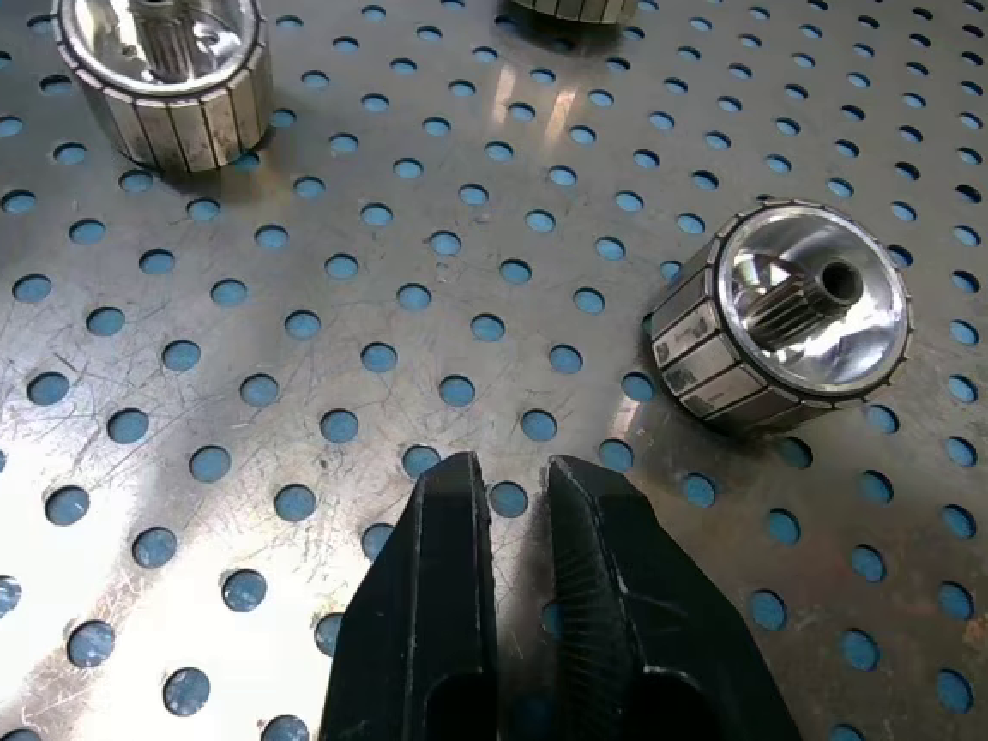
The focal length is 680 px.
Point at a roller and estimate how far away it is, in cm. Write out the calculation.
Location: (781, 335)
Opposite edges: (729, 224), (821, 408)
Span in pixels = sqrt((821 - 729)^2 + (408 - 224)^2) = 206 px
True span: about 3.3 cm
Depth = focal length * true span / span in pixels = 680 * 3.3 / 206 = 10.9 cm
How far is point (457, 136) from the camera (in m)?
0.145
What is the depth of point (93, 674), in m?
0.091
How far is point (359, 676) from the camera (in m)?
0.064
